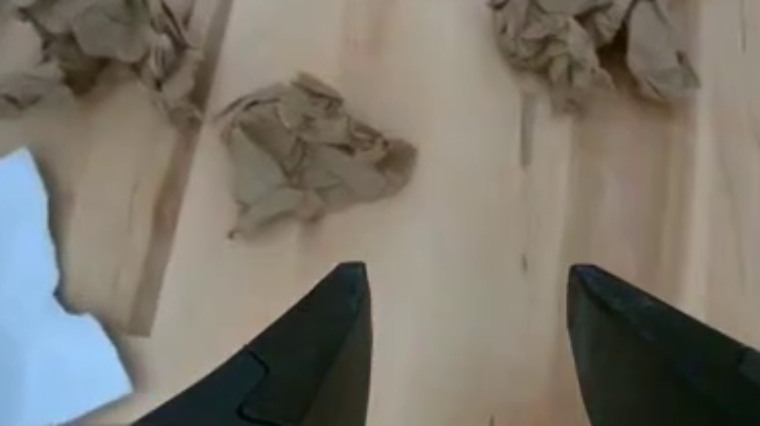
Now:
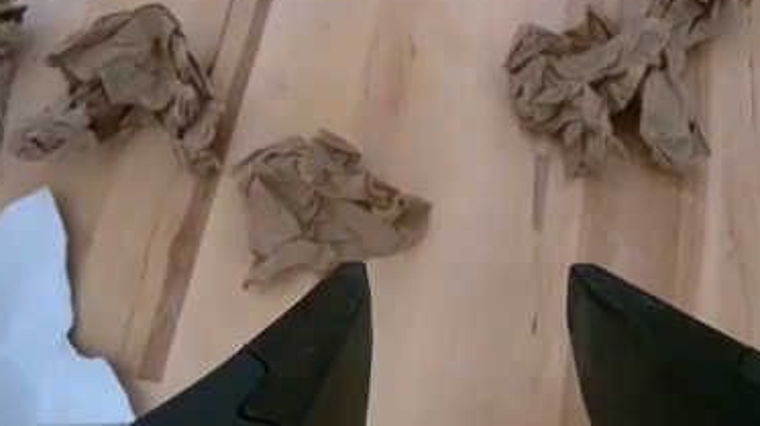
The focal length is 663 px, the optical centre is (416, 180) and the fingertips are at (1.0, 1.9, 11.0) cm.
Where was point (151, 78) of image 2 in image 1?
[125, 29]
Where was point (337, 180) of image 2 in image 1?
[318, 124]
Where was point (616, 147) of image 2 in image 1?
[603, 79]
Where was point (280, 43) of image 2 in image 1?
out of view
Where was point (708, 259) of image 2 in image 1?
[698, 192]
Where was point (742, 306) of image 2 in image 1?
[733, 237]
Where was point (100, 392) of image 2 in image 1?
[89, 350]
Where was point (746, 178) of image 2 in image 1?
[736, 106]
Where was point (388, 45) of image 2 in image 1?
out of view
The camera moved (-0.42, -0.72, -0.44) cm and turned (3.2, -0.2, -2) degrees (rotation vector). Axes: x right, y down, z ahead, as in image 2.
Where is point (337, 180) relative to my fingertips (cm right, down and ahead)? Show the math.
In image 1: (318, 124)
Lens distortion: small
Corrected for the turn = (318, 124) rotated by (-3.2, 0.2, 2) degrees = (322, 158)
Parallax in y = 158 - 180 = -22 px
Pixels from centre = 158 - 180 = -22 px
Depth = (focal length * move down - pixels from centre * move ahead) / parallax = (663 * (-0.72) - (-22) * (-0.44)) / (-22) = (-477.36 - 9.68) / (-22) = -487.04 / (-22) = 22.1 cm
Right of the camera = (x - centre x) * depth / focal length = (337 - 416) * 22.1 / 663 = -2.6 cm
Down from the camera = (y - centre y) * depth / focal length = (180 - 180) * 22.1 / 663 = 0.0 cm
Offset = (right, down, depth) - fingertips = (-2.6, 0.0, 22.1) - (1.0, 1.9, 11.0) = (-3.6, -1.9, 11.1) cm
Between the fingers? no
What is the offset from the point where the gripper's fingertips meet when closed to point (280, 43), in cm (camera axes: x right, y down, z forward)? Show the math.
In image 1: out of view, so can't triangulate
Depth by eye: about 26.6 cm
Right of the camera = (x - centre x) * depth / focal length = (280 - 416) * 26.6 / 663 = -5.5 cm
Down from the camera = (y - centre y) * depth / focal length = (43 - 180) * 26.6 / 663 = -5.5 cm
Offset = (right, down, depth) - fingertips = (-5.5, -5.5, 26.6) - (1.0, 1.9, 11.0) = (-6.5, -7.4, 15.6) cm
Between the fingers? no
